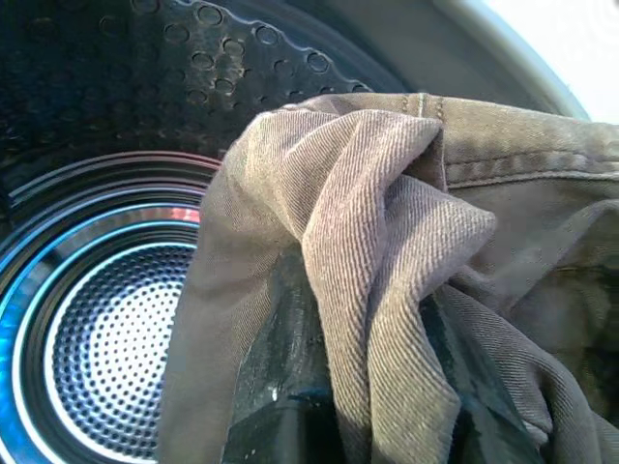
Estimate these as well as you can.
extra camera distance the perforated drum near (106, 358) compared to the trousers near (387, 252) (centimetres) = 49.7
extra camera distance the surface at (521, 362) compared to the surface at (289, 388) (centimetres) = 2.2
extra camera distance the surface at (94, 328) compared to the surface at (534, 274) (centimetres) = 46.7
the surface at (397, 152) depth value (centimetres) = 6.7
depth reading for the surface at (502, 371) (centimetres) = 7.8
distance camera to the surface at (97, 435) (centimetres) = 53.0
